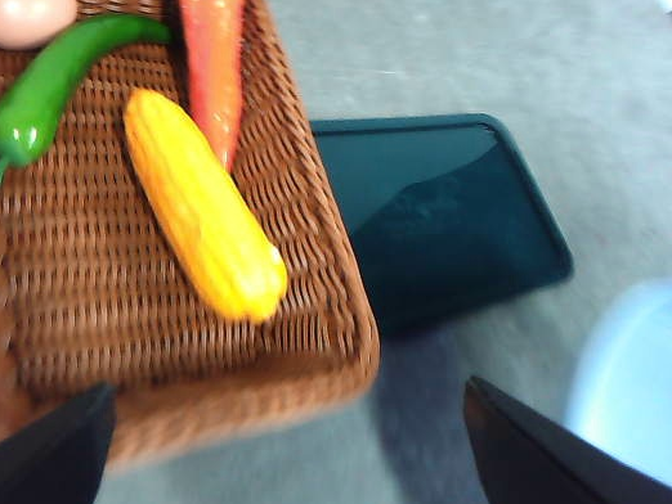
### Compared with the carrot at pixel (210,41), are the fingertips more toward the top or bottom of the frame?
Bottom.

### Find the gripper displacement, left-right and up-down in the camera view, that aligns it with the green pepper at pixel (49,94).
125 mm to the left, 43 mm up.

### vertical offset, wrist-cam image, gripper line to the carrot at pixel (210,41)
68 mm up.

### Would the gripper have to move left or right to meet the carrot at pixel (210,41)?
Left.

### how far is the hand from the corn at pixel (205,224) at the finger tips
183 mm.

